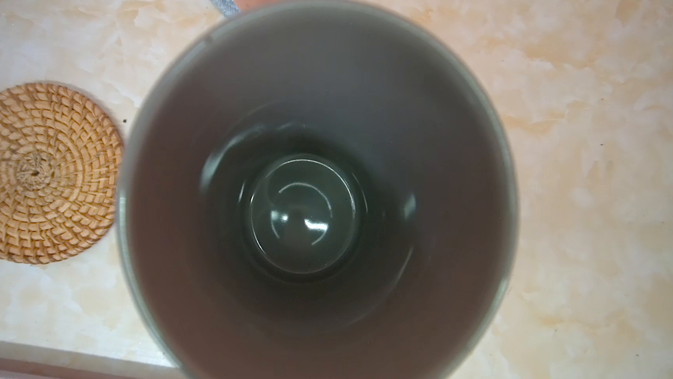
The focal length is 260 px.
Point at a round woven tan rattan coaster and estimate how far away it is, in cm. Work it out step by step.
Location: (35, 147)
Endpoints: (22, 262), (42, 83)
Apparent size = sqrt((42 - 22)^2 + (262 - 83)^2) = 180 px
Physical size: about 10.6 cm
Distance = focal length * physical size / apparent size = 260 * 10.6 / 180 = 15.3 cm
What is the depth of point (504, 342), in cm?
18.3
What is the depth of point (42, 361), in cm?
16.9
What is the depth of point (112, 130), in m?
0.170
